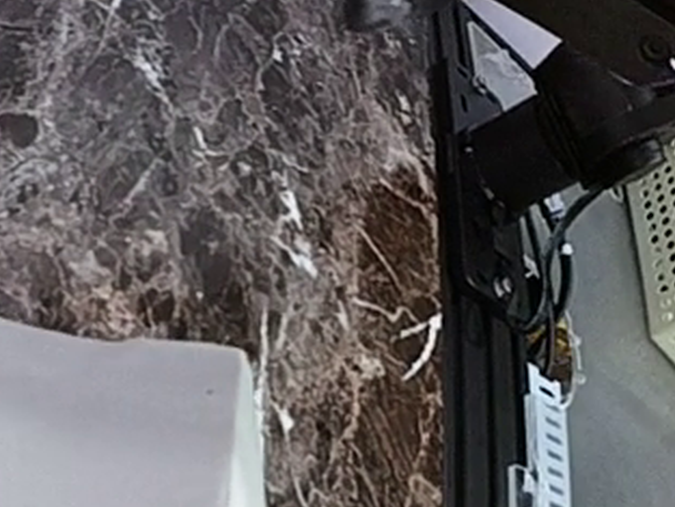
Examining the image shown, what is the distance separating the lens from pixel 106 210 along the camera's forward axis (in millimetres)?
269

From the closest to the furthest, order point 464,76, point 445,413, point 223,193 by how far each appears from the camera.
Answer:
point 223,193
point 445,413
point 464,76

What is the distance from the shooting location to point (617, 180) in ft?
1.333

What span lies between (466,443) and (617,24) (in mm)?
264

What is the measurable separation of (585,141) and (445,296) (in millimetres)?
119

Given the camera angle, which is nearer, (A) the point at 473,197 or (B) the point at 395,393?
(B) the point at 395,393

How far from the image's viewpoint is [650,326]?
64.1 centimetres

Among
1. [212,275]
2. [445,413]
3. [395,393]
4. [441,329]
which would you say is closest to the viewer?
[212,275]

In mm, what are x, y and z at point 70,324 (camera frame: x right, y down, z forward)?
(-91, 24, 239)

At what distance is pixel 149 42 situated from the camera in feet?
1.062

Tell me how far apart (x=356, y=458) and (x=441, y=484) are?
0.193 ft

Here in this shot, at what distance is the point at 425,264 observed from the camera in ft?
1.348

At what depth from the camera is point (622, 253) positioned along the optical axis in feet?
2.171

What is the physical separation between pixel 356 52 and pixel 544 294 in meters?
0.198

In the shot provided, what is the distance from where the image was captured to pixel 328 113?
1.321ft

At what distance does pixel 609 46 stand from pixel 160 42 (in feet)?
0.734

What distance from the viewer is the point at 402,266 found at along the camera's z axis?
39.4cm

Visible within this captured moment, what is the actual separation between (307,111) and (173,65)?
85mm

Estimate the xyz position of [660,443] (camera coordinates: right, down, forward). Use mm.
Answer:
(277, 156, 575)

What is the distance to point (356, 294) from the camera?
1.168 feet

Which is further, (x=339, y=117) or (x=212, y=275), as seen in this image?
(x=339, y=117)

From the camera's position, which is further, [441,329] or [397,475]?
[441,329]

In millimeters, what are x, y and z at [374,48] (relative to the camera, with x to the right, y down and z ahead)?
(25, -133, 471)
